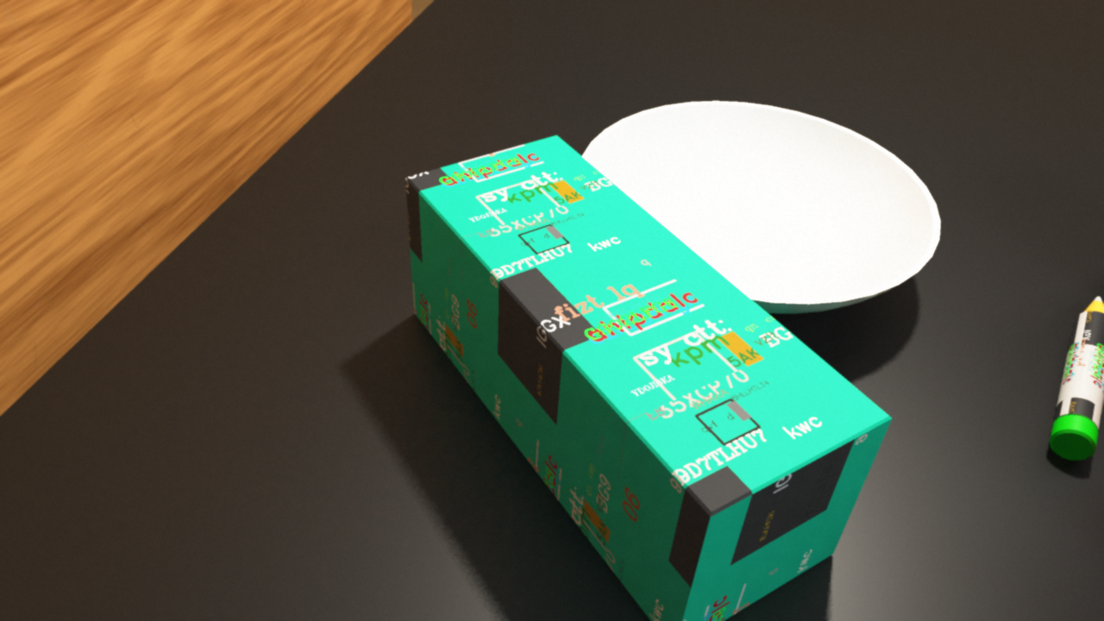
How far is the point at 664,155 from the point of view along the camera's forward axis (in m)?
0.49

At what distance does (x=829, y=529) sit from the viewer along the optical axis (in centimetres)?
30.3

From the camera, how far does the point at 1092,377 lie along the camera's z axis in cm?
37.5

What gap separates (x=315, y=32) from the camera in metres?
0.81

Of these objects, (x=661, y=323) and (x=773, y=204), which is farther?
(x=773, y=204)

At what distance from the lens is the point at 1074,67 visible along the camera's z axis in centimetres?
63.8

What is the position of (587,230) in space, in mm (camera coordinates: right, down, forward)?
(13, -30, 339)

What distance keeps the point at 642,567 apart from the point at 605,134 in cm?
24.6

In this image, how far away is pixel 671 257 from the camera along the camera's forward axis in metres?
0.33

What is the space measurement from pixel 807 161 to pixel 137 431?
0.35 m

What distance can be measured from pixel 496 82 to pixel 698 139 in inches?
5.92

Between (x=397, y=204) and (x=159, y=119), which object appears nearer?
(x=397, y=204)

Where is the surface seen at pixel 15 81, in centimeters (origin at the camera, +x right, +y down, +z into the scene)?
(-29.7, -12.7, 50.4)

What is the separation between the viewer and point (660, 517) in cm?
26.9

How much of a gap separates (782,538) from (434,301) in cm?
17.1

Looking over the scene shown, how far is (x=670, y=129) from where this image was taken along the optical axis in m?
0.49

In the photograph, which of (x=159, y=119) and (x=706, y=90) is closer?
(x=706, y=90)
